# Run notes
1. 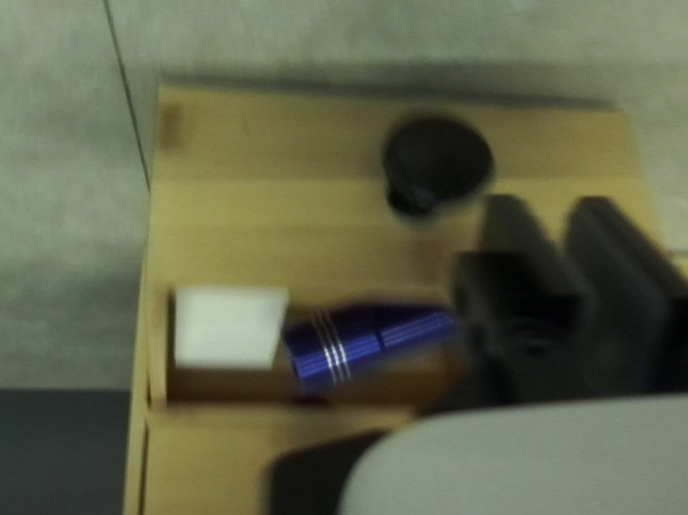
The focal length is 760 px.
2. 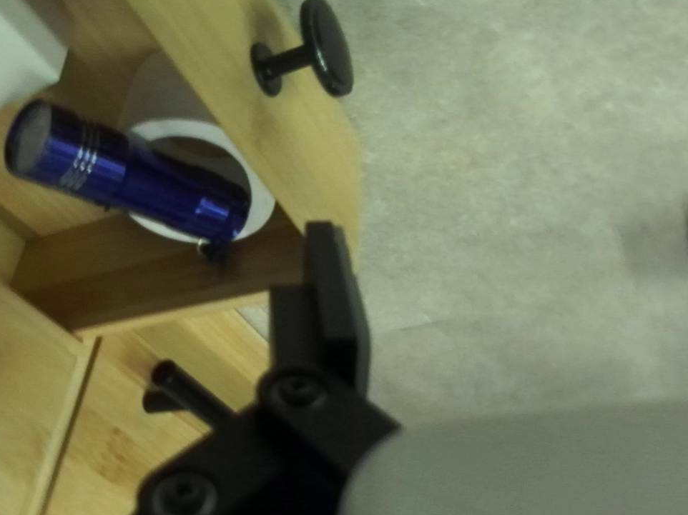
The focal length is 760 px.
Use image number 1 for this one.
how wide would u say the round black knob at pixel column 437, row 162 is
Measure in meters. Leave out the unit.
0.033
